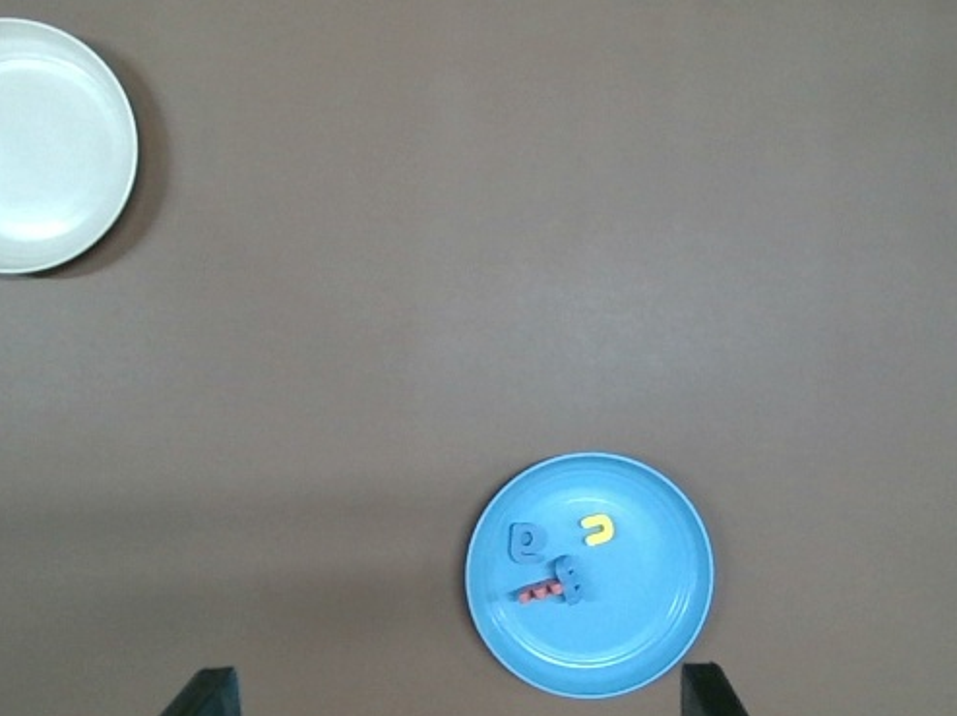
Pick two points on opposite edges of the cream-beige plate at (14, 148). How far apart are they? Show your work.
True size ≈ 20.3 cm
Edge pixels: (13, 18), (13, 273)
Apparent size = 273 - 18 = 255 px
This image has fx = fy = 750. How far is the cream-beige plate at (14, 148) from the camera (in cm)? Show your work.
Depth = focal length · true size / apparent size = 750 · 20.3 / 255 = 59.7 cm
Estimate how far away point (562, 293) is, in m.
0.618
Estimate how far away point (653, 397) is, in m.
0.621
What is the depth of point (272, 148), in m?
0.610
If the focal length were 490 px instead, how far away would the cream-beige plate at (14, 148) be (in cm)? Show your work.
Depth = focal length · true size / apparent size = 490 · 20.3 / 255 = 39.0 cm
